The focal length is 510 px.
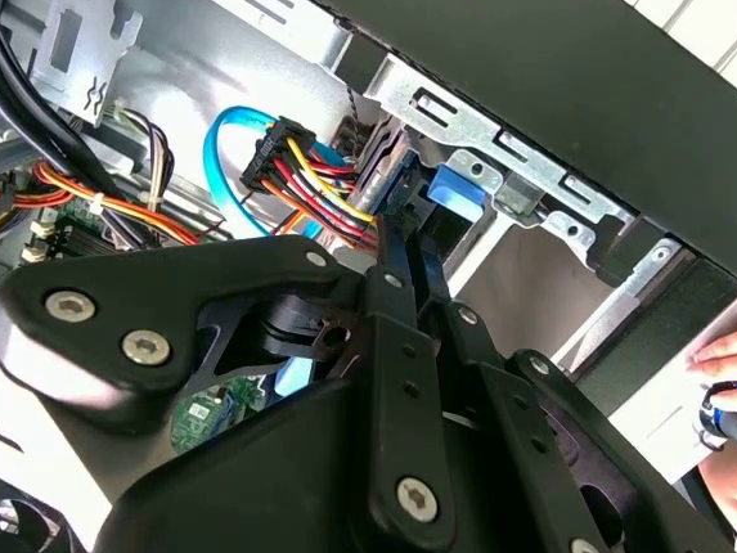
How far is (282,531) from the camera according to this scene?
0.06m

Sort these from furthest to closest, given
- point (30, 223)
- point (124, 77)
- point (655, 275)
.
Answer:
point (30, 223)
point (124, 77)
point (655, 275)

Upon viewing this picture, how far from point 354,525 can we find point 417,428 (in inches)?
0.71

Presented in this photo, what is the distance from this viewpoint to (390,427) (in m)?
0.07

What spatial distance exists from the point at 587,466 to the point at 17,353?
0.10 m

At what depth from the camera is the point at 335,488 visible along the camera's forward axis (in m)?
0.07

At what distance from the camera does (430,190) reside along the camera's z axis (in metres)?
0.15

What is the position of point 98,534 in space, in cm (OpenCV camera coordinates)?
(-3.0, 2.9, 5.5)

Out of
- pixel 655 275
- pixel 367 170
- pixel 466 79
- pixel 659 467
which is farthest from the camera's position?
pixel 659 467

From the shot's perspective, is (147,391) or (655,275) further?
(655,275)

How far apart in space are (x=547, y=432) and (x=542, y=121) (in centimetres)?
7.6

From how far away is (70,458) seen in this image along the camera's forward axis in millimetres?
64

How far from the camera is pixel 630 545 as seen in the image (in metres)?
0.09

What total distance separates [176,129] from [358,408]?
0.27 m

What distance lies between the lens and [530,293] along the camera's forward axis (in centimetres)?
24.0

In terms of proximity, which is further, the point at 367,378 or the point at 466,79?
the point at 466,79

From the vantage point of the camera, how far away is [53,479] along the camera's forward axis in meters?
0.07

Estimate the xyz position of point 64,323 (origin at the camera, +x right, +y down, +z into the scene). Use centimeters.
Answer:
(-4.1, 0.6, 6.8)

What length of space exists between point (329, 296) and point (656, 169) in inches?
3.54

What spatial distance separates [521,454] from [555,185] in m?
0.08

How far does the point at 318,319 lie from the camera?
0.11 metres

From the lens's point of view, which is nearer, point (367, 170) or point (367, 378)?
point (367, 378)

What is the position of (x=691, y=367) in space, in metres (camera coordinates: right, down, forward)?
(0.232, 0.065, 0.364)
